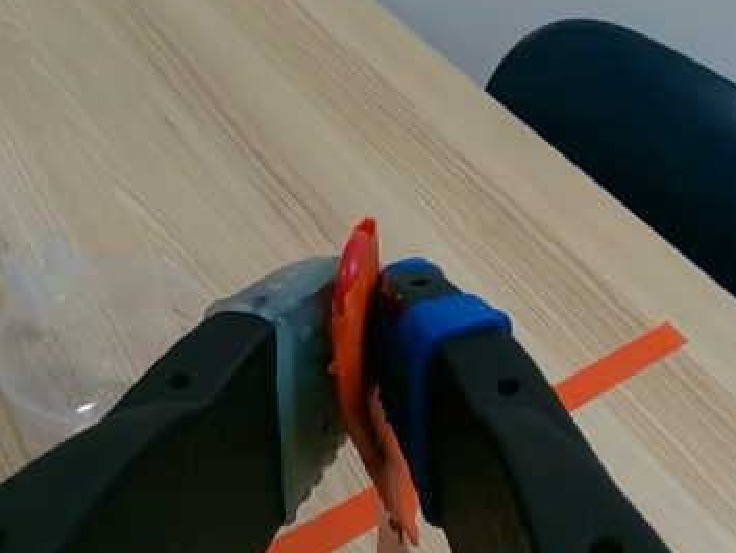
Operator: What is the true 3D distance from point (322, 3) to point (445, 124)?
1: 0.204 m 2: 0.329 m
Robot: 1: 0.204 m
Operator: dist point (691, 122) to point (46, 529)?
1: 0.621 m 2: 1.119 m
Robot: 1: 0.621 m
Operator: what depth is point (159, 460) at
1: 0.010 m 2: 0.039 m 3: 0.077 m 4: 0.020 m
Robot: 3: 0.077 m
Operator: the depth at point (445, 124)?
1: 0.655 m 2: 0.376 m 3: 1.992 m 4: 1.142 m
Robot: 1: 0.655 m
Operator: Need depth of point (322, 3) from the camera.
1: 0.769 m 2: 0.481 m
Robot: 1: 0.769 m
Operator: Which is closest to the camera between point (163, 426) and point (691, 122)?
1: point (163, 426) 2: point (691, 122)
Robot: 1: point (163, 426)
